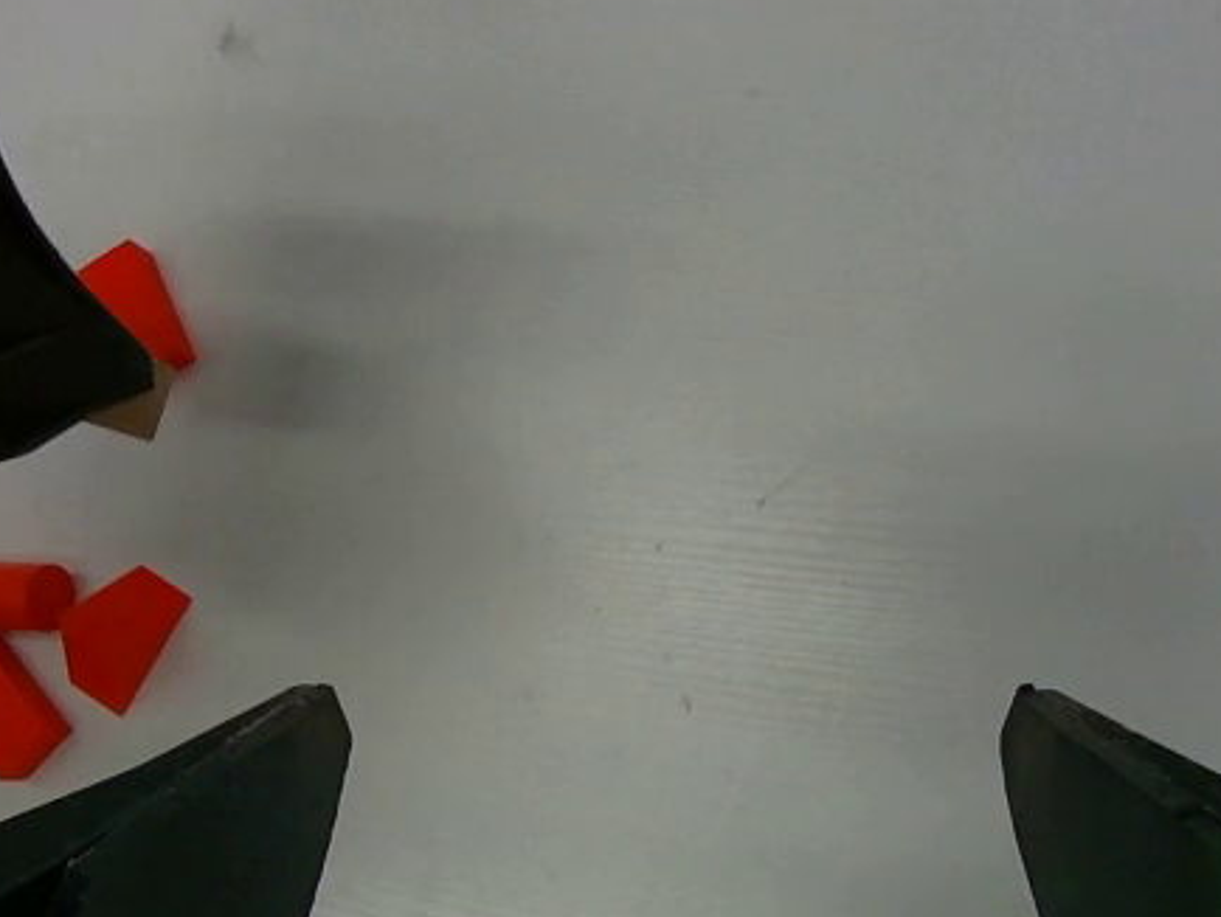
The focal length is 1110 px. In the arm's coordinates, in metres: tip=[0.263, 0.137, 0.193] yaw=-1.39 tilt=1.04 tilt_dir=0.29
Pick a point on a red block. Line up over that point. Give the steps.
Red block: at (4, 710)
Spot straight below the gripper: (791, 734)
Error right in the image: about -0.268 m
Error up in the image: about 0.009 m
Image right, in the arm's axes = (cos(yaw), sin(yaw)) = (cos(-1.39), sin(-1.39)) = (0.180, -0.984)
Image up, in the arm's axes = (-sin(yaw), cos(yaw)) = (0.984, 0.180)
Move = error right * image right + error up * image up = -0.268 * (0.180, -0.984) + 0.009 * (0.984, 0.180) = (-0.039, 0.265) m
New position = tip + move = (0.263, 0.137) + (-0.039, 0.265) = (0.224, 0.402) m
Length of the move = sqrt((-0.039)^2 + 0.265^2) = 0.268 m
Lined up before moving (within 0.02 m)? 0.268 >= 0.02, so no
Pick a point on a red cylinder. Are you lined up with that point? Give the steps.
Red cylinder: at (15, 597)
Spot straight below the gripper: (791, 734)
Error right in the image: about -0.258 m
Error up in the image: about 0.046 m
Image right, in the arm's axes = (cos(yaw), sin(yaw)) = (cos(-1.39), sin(-1.39)) = (0.180, -0.984)
Image up, in the arm's axes = (-sin(yaw), cos(yaw)) = (0.984, 0.180)
Move = error right * image right + error up * image up = -0.258 * (0.180, -0.984) + 0.046 * (0.984, 0.180) = (-0.001, 0.262) m
New position = tip + move = (0.263, 0.137) + (-0.001, 0.262) = (0.262, 0.399) m
Length of the move = sqrt((-0.001)^2 + 0.262^2) = 0.262 m
Lined up (within 0.02 m)? 0.262 >= 0.02, so no
